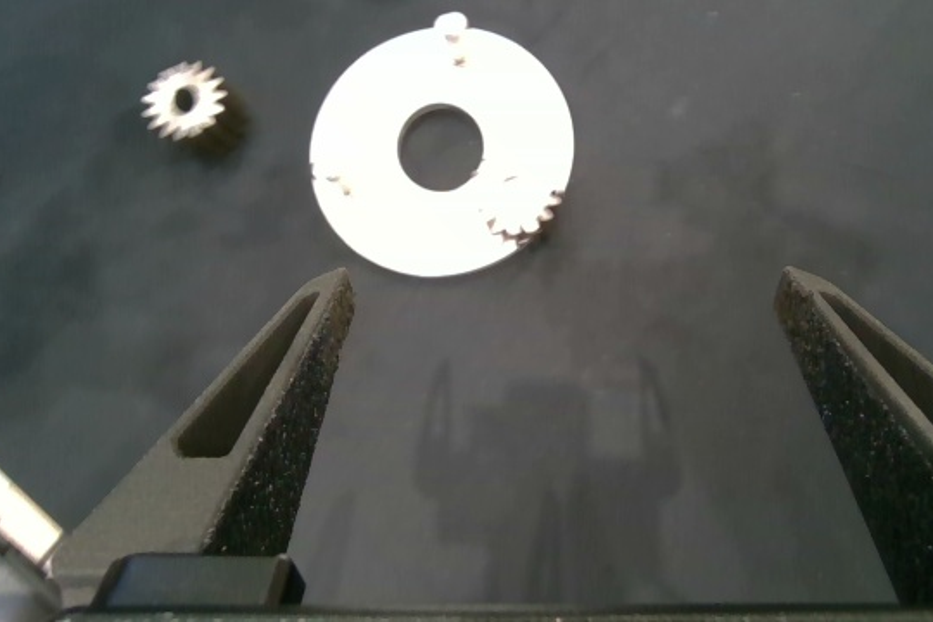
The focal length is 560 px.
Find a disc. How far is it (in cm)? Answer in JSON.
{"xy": [441, 147], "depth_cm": 30.5}
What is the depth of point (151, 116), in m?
0.295
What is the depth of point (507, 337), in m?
0.290
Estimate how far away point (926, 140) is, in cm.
28.8
